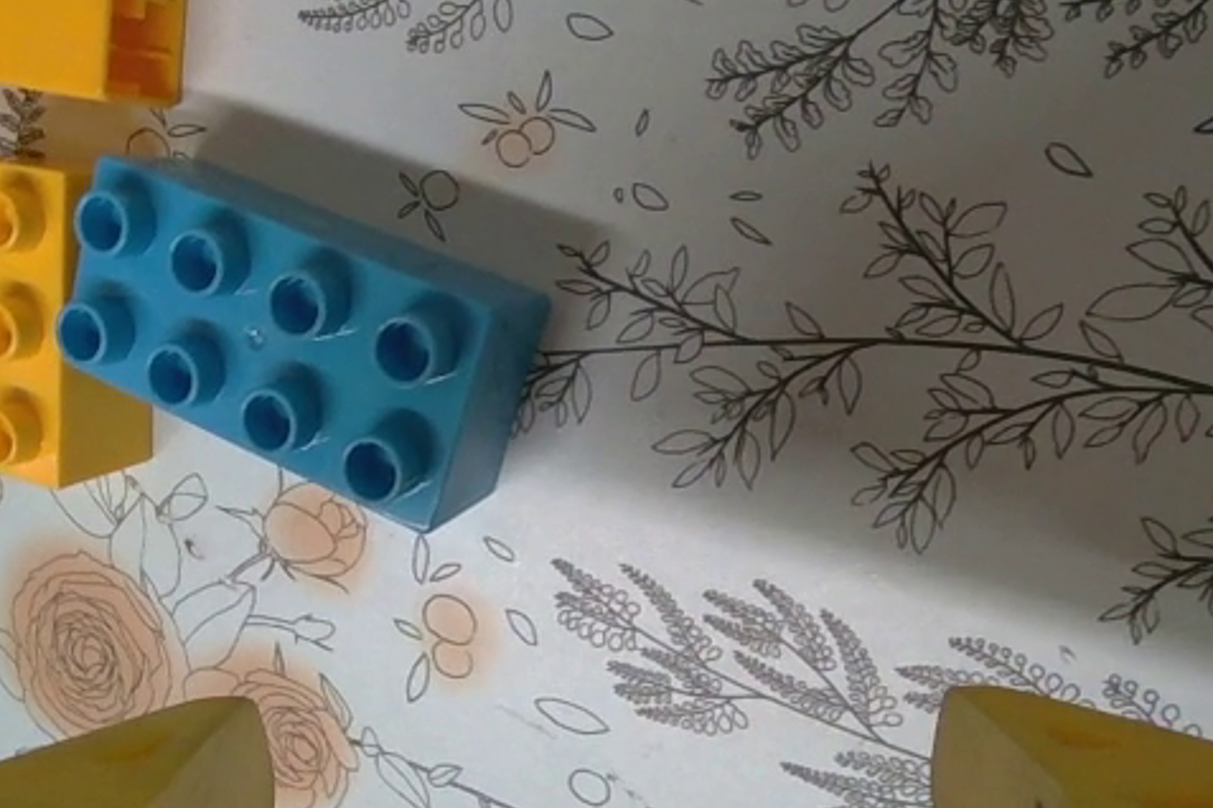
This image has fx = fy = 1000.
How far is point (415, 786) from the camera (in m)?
0.157
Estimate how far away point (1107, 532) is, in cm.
11.8
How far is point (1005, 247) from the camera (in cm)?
11.7
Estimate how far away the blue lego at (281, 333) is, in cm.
14.1
